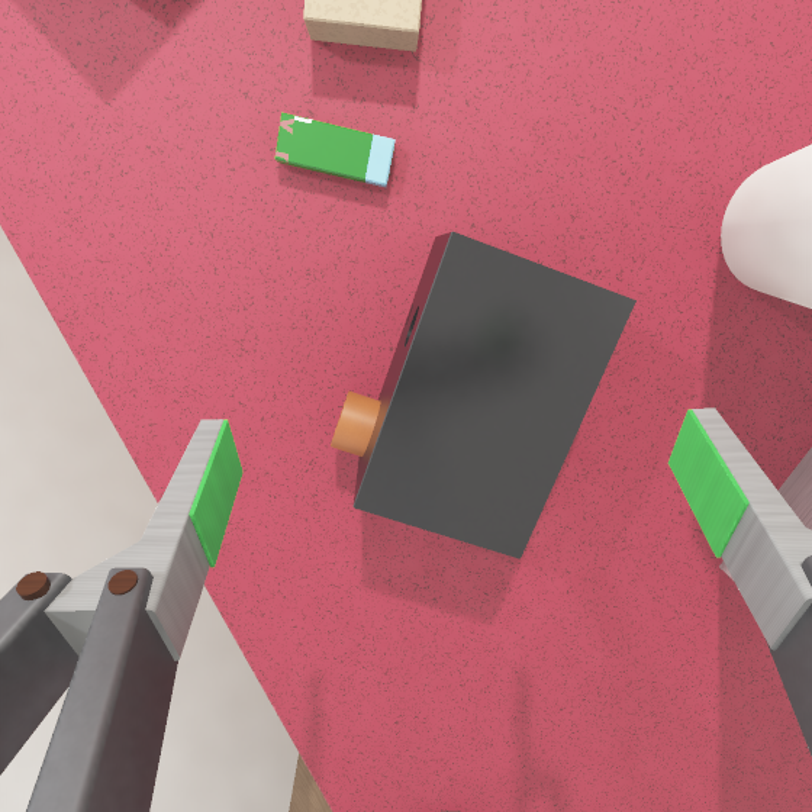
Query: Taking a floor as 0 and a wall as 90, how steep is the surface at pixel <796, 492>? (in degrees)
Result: 90°
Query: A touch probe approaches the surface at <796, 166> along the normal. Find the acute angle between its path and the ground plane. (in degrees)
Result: 8°
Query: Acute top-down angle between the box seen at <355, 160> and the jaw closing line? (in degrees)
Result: 14°
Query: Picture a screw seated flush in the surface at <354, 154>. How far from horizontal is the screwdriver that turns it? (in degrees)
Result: 90°
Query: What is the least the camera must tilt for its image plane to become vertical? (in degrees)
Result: 75°
